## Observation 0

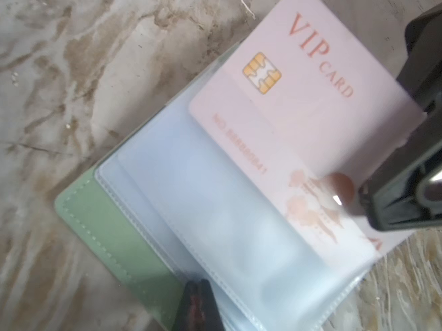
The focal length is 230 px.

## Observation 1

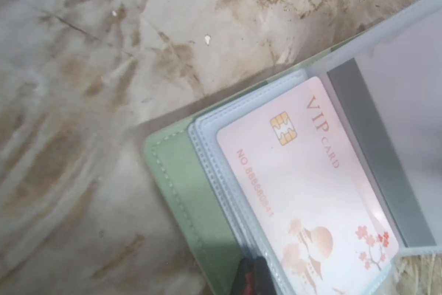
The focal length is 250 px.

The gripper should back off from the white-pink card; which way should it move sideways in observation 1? left
